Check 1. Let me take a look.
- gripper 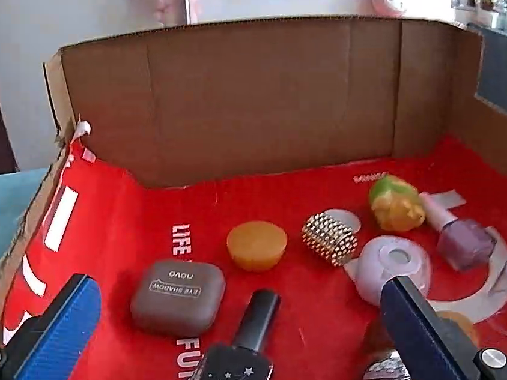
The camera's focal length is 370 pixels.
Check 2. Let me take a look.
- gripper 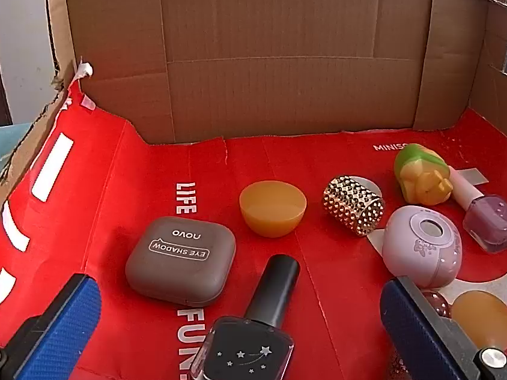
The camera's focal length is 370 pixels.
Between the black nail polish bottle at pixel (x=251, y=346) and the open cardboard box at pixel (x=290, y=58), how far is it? The distance is about 20.8 cm.
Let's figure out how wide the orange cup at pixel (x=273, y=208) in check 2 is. roughly 3.6 cm
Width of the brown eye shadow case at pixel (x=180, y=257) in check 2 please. It's about 4.8 cm across.
